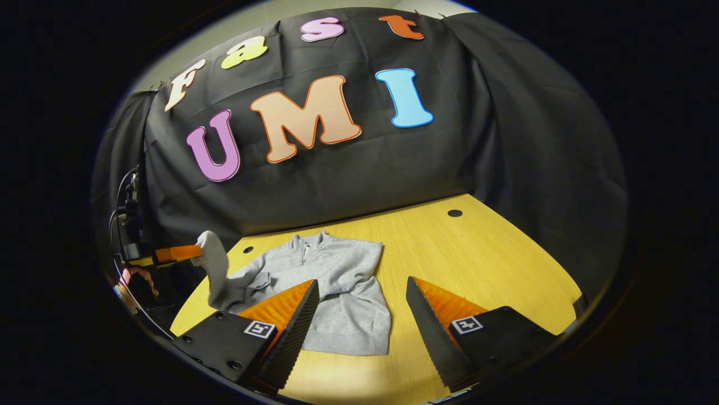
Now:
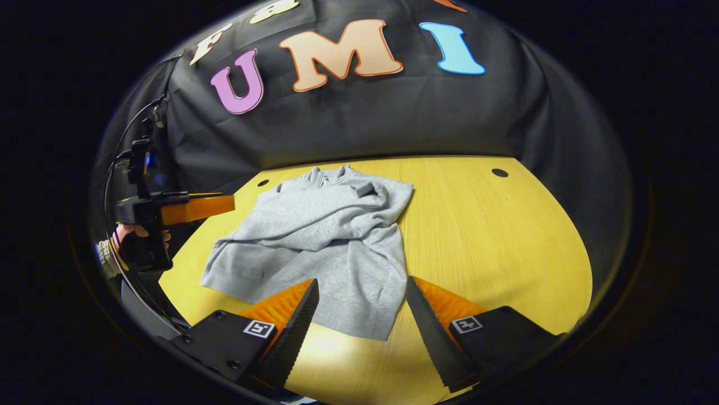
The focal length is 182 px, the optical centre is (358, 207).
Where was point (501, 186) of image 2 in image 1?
[457, 225]
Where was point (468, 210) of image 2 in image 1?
[430, 253]
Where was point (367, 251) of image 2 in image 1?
[355, 299]
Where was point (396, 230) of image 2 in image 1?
[374, 281]
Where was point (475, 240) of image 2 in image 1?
[438, 276]
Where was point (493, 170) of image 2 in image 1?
[449, 212]
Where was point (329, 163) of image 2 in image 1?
[306, 229]
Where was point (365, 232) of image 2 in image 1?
[351, 287]
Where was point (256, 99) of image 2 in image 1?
[233, 168]
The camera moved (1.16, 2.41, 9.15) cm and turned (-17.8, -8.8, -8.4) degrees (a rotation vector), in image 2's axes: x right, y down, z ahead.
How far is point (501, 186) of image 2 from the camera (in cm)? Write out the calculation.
Same point in image 1: (457, 225)
Lens distortion: too large to triangulate
Depth ≈ 34.2 cm
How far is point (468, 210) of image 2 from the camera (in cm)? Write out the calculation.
Same point in image 1: (430, 253)
Lens distortion: too large to triangulate
Depth ≈ 30.7 cm
